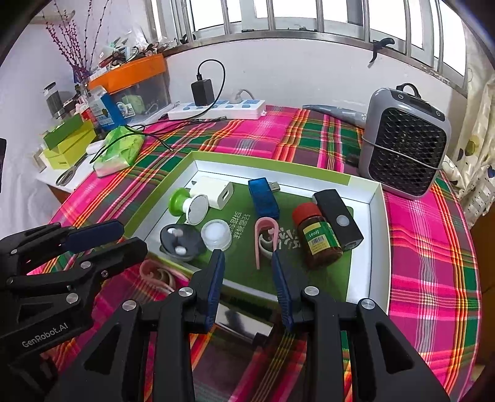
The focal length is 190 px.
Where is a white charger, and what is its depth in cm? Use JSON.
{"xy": [219, 190], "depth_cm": 20.2}
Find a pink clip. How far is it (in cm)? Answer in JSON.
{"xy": [263, 224], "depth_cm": 17.4}
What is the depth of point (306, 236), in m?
0.148
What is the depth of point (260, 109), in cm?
38.6
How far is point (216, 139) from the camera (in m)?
0.315
